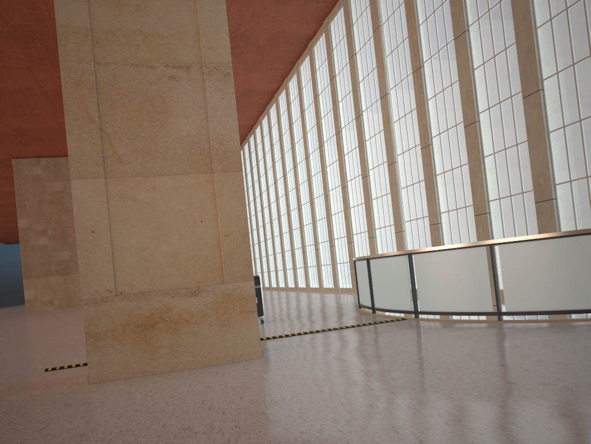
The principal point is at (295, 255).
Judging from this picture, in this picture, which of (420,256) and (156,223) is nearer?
(156,223)

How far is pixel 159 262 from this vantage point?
30.1ft

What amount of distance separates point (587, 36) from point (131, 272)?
46.2ft

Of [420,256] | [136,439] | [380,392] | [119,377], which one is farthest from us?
[420,256]

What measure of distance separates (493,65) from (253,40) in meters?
20.6

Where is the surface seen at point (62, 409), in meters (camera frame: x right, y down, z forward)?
(-3.20, 2.11, 7.01)

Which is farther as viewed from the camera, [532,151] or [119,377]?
[532,151]

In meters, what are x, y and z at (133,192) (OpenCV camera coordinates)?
(-2.89, -1.12, 9.11)

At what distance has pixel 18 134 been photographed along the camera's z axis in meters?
49.4

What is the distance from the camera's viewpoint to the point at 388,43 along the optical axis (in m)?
25.6

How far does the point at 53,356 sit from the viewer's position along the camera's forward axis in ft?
43.5

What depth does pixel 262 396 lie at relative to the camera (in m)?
6.56

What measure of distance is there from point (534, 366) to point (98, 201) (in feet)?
24.0

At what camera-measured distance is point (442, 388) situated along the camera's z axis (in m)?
6.00

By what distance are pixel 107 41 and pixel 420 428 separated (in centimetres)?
833

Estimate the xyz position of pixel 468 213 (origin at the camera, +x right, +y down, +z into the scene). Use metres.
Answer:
(6.98, -1.69, 20.63)

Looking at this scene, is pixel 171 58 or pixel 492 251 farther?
pixel 492 251

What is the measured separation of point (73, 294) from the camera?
5845 cm

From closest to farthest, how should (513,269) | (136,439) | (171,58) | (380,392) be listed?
(136,439)
(380,392)
(171,58)
(513,269)

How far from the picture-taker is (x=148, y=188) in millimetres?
9192

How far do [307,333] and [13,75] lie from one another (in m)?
34.5

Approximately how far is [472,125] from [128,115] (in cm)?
1454

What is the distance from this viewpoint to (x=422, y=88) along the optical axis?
2269 cm
